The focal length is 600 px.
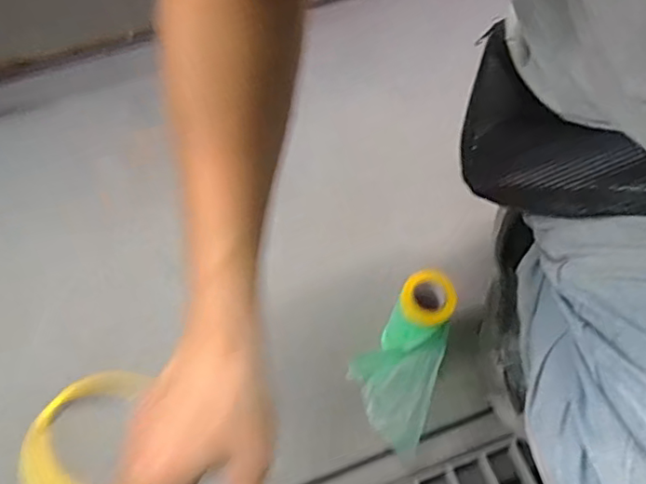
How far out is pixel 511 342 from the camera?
0.637m

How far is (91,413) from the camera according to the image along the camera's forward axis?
15.25 inches

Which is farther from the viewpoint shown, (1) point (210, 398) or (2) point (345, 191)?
(2) point (345, 191)

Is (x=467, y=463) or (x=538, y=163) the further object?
(x=467, y=463)

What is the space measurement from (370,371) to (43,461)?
0.367m

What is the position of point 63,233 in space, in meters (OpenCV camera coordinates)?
(-0.345, -0.012, 0.798)

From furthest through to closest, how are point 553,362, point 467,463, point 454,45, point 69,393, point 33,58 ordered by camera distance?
point 33,58
point 454,45
point 467,463
point 553,362
point 69,393

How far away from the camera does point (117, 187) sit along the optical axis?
2.716 ft

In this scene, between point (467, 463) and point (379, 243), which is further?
point (379, 243)

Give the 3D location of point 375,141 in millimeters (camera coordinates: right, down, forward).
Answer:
(69, -133, 788)

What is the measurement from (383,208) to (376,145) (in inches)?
3.30

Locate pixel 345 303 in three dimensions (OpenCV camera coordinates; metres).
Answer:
(0.029, 0.080, 0.771)

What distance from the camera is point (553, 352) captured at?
444 millimetres

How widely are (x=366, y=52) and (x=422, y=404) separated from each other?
436mm

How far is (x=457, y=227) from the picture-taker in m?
0.801

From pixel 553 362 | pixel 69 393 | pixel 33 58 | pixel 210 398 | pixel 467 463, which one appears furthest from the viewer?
pixel 33 58

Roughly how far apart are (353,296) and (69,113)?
47.3 centimetres

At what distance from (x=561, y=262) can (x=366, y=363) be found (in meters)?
0.282

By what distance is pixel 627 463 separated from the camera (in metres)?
0.321

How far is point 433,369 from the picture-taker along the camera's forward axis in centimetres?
59.7

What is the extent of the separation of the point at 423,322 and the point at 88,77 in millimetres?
672

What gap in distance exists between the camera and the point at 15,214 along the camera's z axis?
79.7 centimetres

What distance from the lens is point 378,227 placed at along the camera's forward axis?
2.607 feet
